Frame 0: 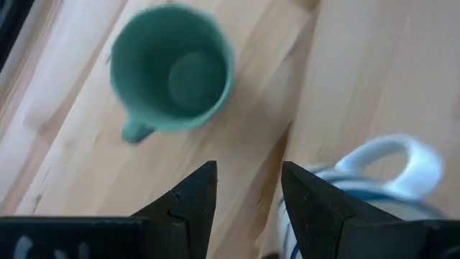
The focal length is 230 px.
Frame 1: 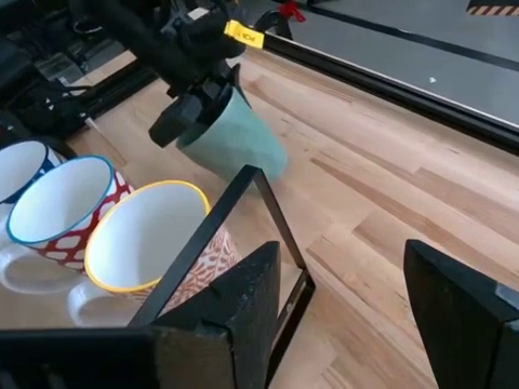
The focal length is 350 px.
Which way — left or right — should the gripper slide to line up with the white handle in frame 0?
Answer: right
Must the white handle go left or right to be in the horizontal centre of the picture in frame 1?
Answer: right
